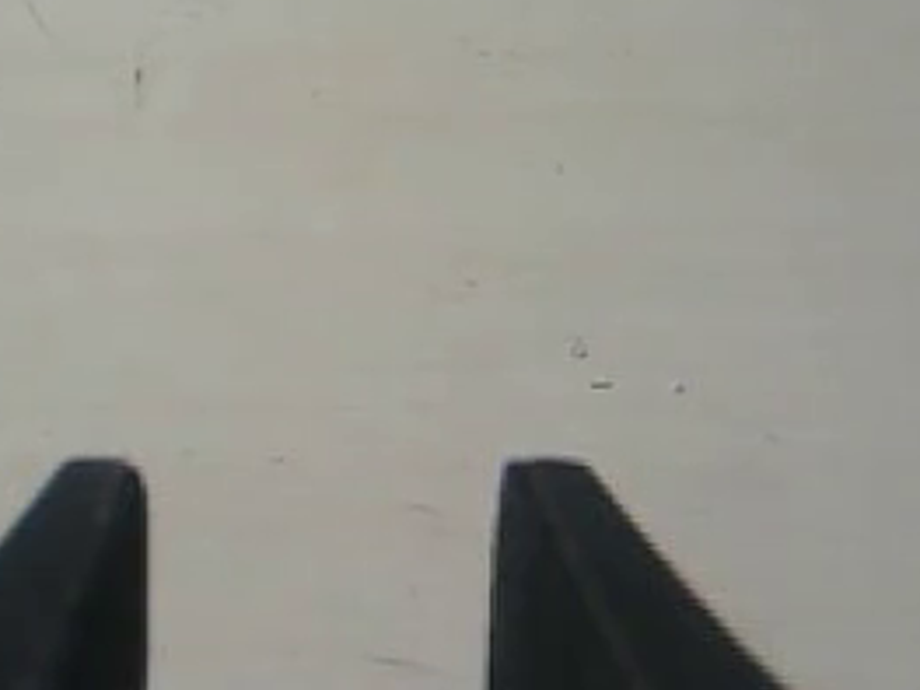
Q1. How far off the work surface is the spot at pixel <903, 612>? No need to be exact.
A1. 0 mm.

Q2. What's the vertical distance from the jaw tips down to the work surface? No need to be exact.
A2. 177 mm.

